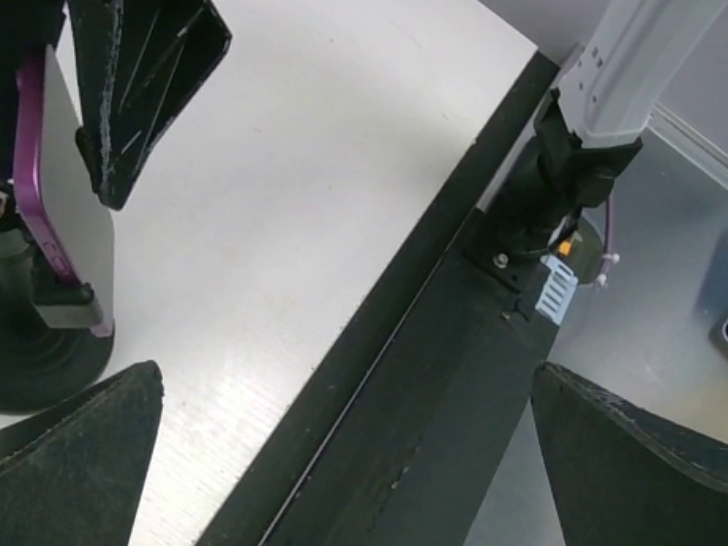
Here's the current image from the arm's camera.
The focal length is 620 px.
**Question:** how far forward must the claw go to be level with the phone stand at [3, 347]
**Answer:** 15 centimetres.

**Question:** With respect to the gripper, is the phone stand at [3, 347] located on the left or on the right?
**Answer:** Left.

